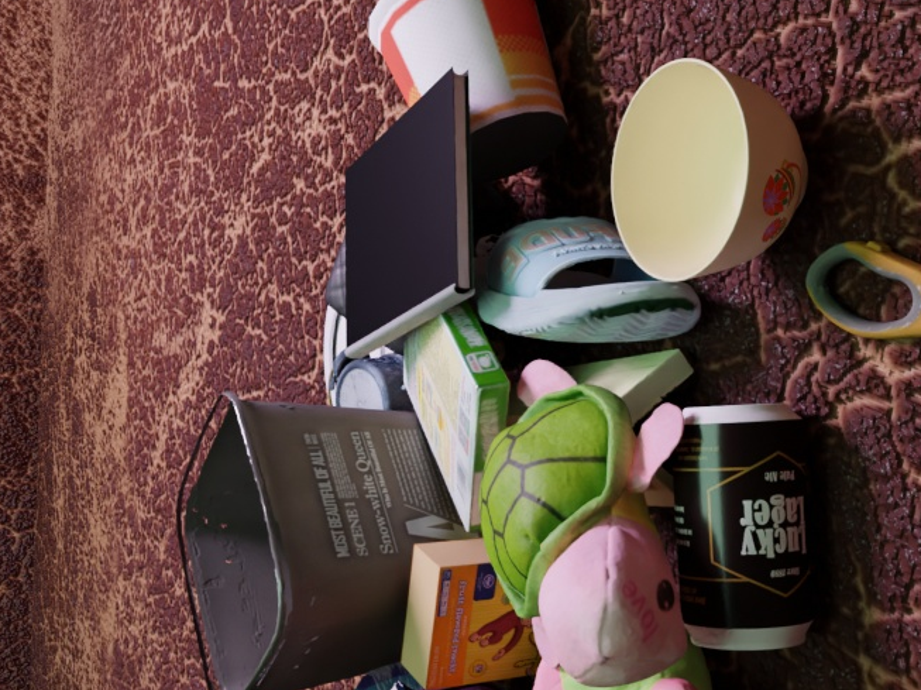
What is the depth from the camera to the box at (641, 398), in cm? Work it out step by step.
Edges: (578, 366), (668, 505)
Physical size across the line of sight ≈ 11.1 cm
Apparent size = √((668 - 578)² + (505 - 366)²) = 166 px
Focal length ≈ 1290 px
Depth = focal length × physical size / apparent size = 1290 × 11.1 / 166 = 86.3 cm
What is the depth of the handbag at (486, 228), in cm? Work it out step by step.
Edges: (327, 308), (504, 189)
Physical size across the line of sight ≈ 16.9 cm
Apparent size = √((504 - 327)² + (308 - 189)²) = 213 px
Depth = focal length × physical size / apparent size = 1290 × 16.9 / 213 = 102.4 cm
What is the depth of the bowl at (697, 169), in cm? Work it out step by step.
Edges: (689, 57), (689, 280)
Physical size across the line of sight ≈ 12.2 cm
Apparent size = 280 - 57 = 223 px
Depth = focal length × physical size / apparent size = 1290 × 12.2 / 223 = 70.6 cm
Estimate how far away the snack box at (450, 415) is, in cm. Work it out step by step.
Edges: (404, 338), (479, 522)
Physical size across the line of sight ≈ 13.9 cm
Apparent size = √((479 - 404)² + (522 - 338)²) = 199 px
Depth = focal length × physical size / apparent size = 1290 × 13.9 / 199 = 90.1 cm
